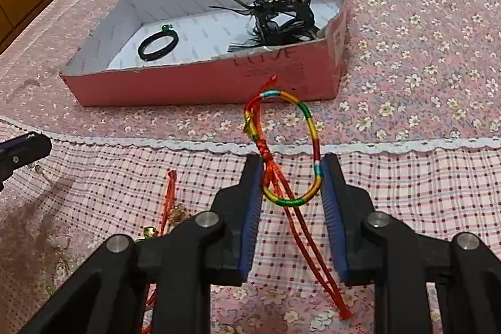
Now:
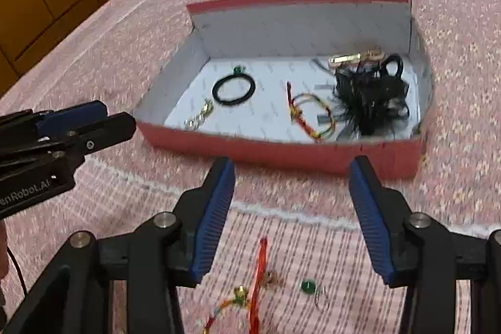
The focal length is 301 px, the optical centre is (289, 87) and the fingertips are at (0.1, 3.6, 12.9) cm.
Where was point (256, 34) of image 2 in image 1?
out of view
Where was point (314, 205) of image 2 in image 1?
[224, 133]
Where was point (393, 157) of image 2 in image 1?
[301, 69]
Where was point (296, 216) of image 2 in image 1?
[206, 146]
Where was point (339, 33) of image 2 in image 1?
out of view
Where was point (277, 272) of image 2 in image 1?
[185, 207]
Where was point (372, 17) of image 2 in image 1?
out of view
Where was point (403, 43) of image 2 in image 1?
out of view
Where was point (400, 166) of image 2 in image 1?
[314, 85]
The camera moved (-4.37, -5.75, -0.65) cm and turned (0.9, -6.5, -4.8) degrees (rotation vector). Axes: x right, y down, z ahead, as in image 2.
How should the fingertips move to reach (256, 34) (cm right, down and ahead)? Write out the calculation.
Same point in image 1: out of view, so can't triangulate
Estimated depth ≈ 36.7 cm
Right of the camera = (x − centre x) × depth / focal length = (256 − 289) × 36.7 / 301 = -4.0 cm
Down from the camera = (y − centre y) × depth / focal length = (34 − 87) × 36.7 / 301 = -6.5 cm
Offset = (right, down, depth) − fingertips = (-4.0, -6.5, 36.7) − (0.1, 3.6, 12.9) = (-4.1, -10.1, 23.8) cm
Between the fingers? no
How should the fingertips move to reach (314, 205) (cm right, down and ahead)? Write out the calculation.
Same point in image 1: (224, 133)
Lens distortion: too large to triangulate
Estimated depth ≈ 21.8 cm
Right of the camera ≈ 1.9 cm
Down from the camera ≈ 9.0 cm
Offset = (right, down, depth) − fingertips = (1.9, 9.0, 21.8) − (0.1, 3.6, 12.9) = (1.8, 5.4, 8.9) cm
Between the fingers? no
